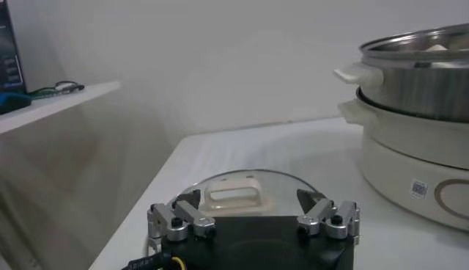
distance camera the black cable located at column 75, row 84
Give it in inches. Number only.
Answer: 22.6
